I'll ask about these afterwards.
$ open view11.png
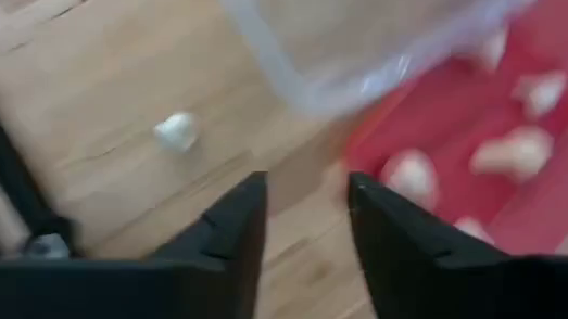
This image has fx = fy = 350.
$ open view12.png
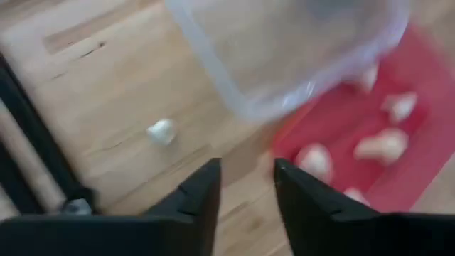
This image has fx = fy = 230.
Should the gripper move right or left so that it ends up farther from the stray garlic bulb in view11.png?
Left

